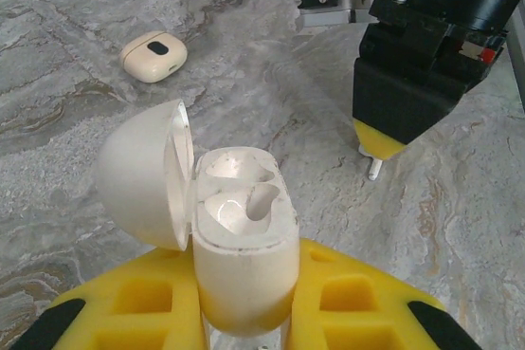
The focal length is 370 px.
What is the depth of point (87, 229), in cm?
22.7
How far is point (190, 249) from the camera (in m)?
0.075
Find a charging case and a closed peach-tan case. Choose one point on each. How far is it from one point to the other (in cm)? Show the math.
Charging case: pixel (240, 227), depth ≈ 6.6 cm
Closed peach-tan case: pixel (154, 56), depth ≈ 30.4 cm
Difference in the image plane ≈ 9.8 cm
Depth difference = 30.4 - 6.6 = 23.8 cm
Total distance = √(difference in the image plane² + depth difference²) = √(9.8² + 23.8²) = 25.7 cm
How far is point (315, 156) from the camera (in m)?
0.275
